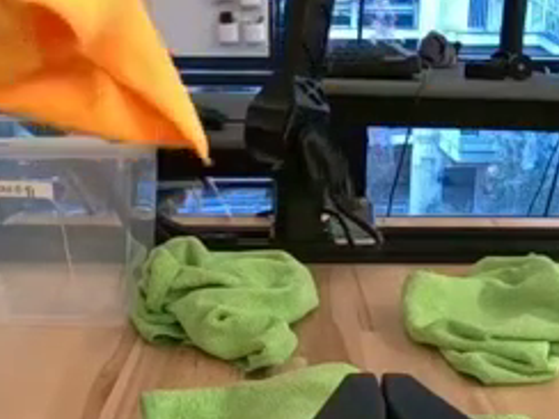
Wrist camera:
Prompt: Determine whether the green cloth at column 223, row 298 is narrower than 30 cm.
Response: Yes

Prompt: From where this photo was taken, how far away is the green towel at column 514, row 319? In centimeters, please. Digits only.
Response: 57.3

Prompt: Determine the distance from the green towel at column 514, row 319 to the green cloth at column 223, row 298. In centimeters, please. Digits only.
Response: 22.4

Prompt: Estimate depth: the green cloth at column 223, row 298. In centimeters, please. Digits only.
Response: 56.9

